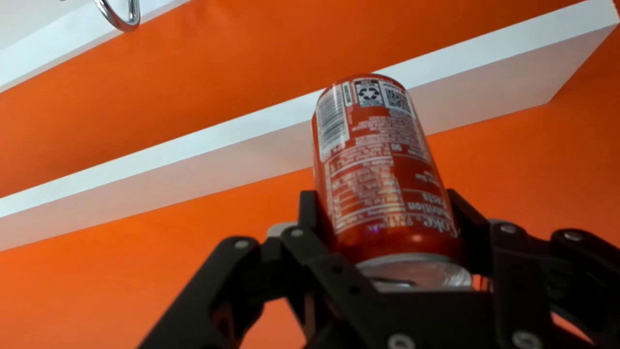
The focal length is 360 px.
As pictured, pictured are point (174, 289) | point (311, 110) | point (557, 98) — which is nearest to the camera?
point (311, 110)

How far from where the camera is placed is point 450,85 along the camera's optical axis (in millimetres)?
322

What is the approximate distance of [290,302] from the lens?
0.411 feet

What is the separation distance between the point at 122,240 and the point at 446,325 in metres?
0.688

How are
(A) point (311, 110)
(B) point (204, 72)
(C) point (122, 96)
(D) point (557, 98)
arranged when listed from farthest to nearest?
(C) point (122, 96) > (B) point (204, 72) > (D) point (557, 98) > (A) point (311, 110)

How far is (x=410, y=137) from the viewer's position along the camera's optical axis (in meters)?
0.154

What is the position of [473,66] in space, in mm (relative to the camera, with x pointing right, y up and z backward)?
(134, 90, -294)

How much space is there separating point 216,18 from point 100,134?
13.42 inches

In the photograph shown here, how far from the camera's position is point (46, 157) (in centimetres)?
78.9

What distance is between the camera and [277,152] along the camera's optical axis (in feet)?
1.400

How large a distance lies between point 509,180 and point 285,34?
0.425m

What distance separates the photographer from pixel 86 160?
74.5 cm

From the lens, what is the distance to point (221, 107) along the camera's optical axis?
2.117 ft

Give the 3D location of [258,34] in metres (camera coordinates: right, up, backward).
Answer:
(-0.096, 0.254, -0.638)

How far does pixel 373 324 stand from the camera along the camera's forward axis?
2.95 inches

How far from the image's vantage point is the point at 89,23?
0.770m

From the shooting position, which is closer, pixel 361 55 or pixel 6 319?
pixel 361 55

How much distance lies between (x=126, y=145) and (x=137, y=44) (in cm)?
21.3

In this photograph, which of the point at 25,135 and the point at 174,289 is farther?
the point at 25,135

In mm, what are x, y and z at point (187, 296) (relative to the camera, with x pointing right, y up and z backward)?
(-33, -32, -93)

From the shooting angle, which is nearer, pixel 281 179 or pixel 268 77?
pixel 281 179

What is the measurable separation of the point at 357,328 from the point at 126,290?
2.223 feet

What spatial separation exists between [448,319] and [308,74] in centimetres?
54.8
